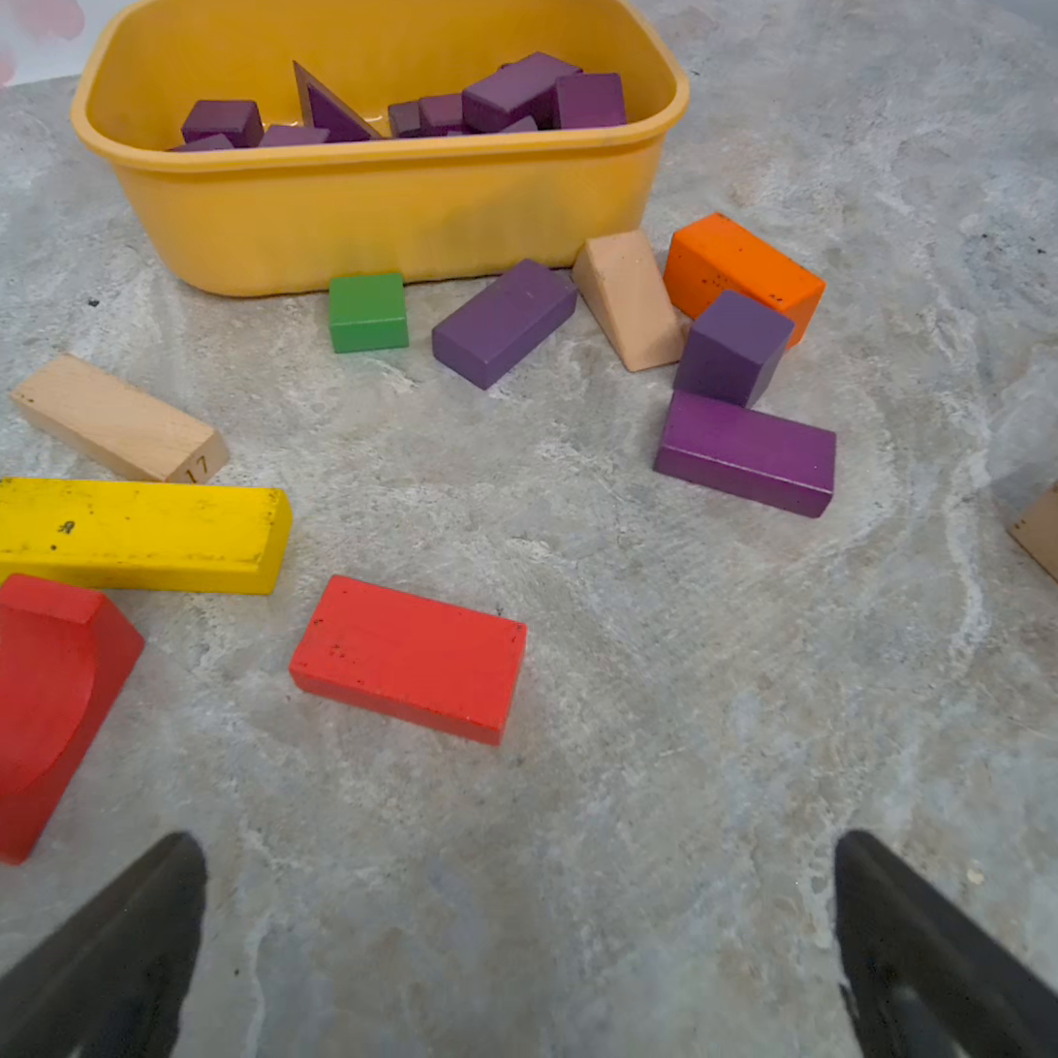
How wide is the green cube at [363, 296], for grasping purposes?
30 mm
